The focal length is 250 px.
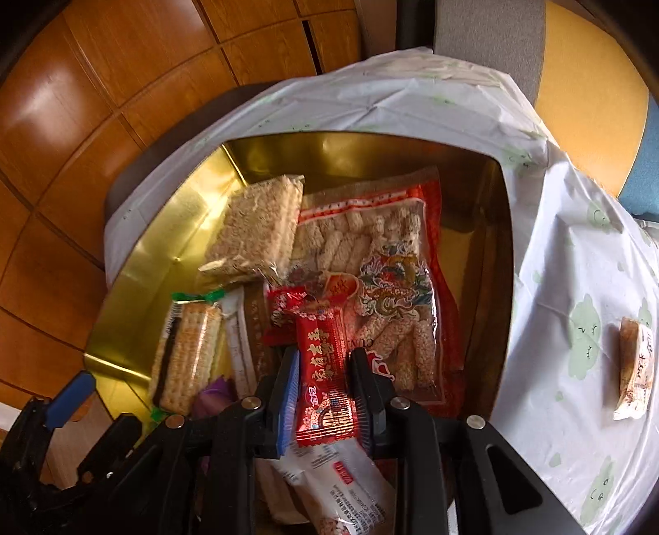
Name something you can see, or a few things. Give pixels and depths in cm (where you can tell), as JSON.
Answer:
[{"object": "tablecloth", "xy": [577, 255]}, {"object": "small red snack packet", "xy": [325, 371], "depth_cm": 11.0}, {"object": "green-ended cracker packet", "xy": [185, 354], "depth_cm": 15.9}, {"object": "open gold tin", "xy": [165, 231], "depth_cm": 21.2}]

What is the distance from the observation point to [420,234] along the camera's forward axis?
0.485 ft

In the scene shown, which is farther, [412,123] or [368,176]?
[412,123]

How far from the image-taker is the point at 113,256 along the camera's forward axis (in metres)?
0.288

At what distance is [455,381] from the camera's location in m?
0.107

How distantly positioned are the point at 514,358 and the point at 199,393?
211mm

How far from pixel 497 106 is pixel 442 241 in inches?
12.99

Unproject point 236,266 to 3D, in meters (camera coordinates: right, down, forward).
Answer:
(-0.064, -0.015, 0.179)

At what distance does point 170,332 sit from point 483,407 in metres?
0.208

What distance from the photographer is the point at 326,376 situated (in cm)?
10.9

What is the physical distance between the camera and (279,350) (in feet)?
0.476

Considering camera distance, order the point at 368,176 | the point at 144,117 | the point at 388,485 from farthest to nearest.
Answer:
1. the point at 144,117
2. the point at 368,176
3. the point at 388,485

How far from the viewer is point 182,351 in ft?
0.526

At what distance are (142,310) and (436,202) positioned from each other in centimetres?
27.7

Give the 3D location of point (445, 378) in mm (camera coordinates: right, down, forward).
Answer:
(61, 46, 111)

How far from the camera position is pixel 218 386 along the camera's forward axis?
147 mm

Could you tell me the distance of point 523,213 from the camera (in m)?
0.162

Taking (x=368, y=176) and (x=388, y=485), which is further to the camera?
(x=368, y=176)
